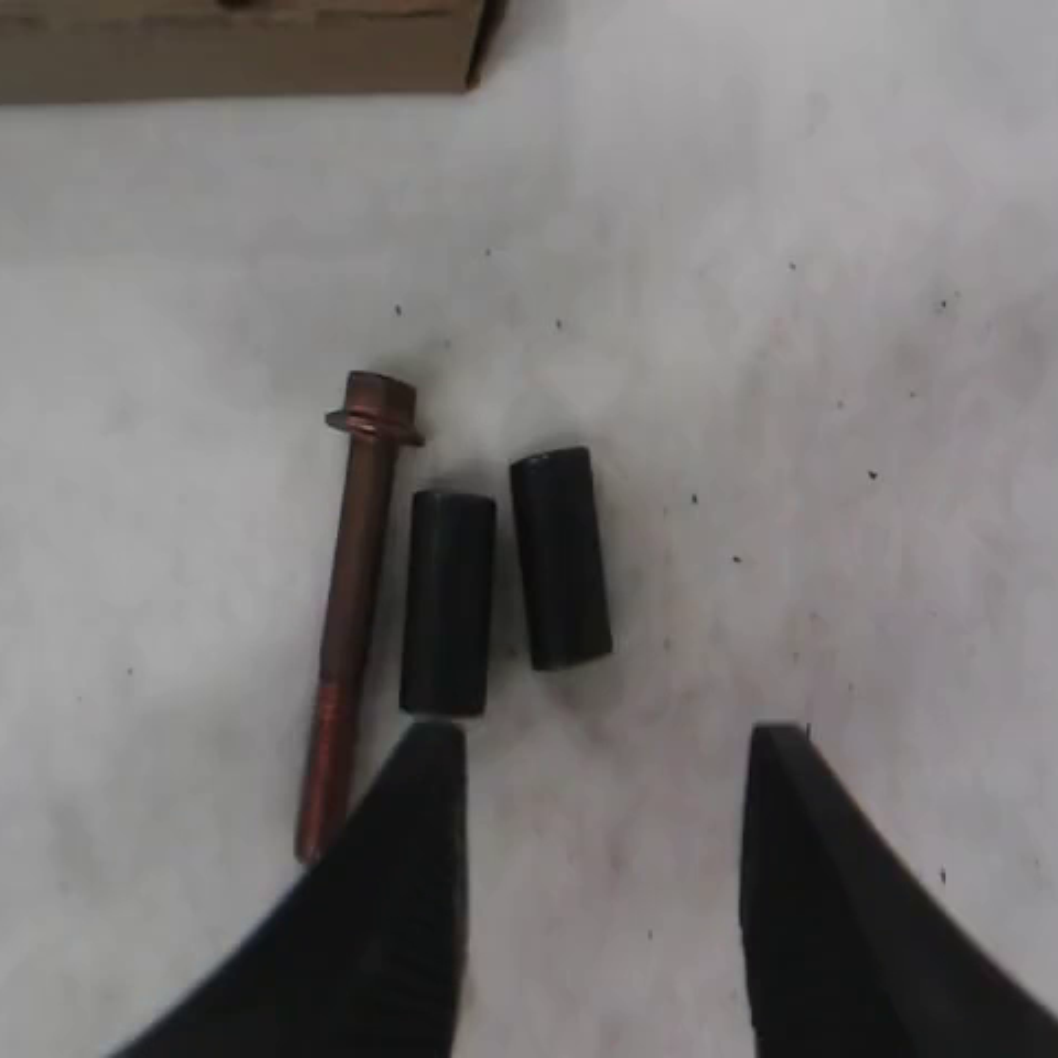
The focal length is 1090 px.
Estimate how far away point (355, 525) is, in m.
0.203
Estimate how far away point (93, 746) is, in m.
0.204
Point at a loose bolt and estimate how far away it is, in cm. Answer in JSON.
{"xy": [355, 618], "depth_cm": 20.4}
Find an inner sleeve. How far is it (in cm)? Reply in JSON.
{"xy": [448, 598], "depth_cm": 19.8}
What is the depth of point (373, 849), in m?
0.091
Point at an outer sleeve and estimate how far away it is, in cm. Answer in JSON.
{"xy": [560, 556], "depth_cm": 20.5}
